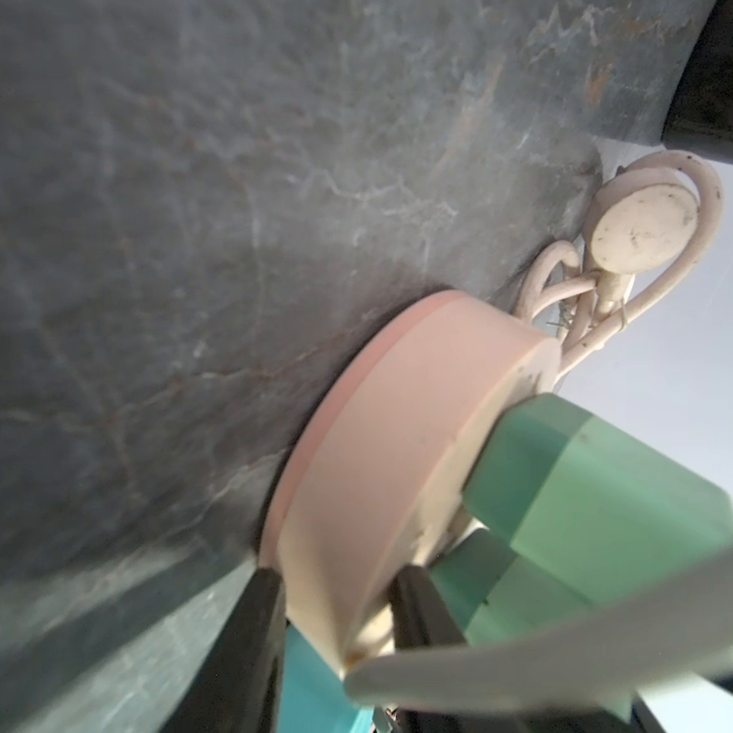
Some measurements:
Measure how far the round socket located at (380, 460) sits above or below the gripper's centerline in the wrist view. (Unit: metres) Up by 0.033 metres.
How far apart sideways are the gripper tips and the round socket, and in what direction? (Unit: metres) Right by 0.010 metres.
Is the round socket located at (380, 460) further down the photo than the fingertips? No.
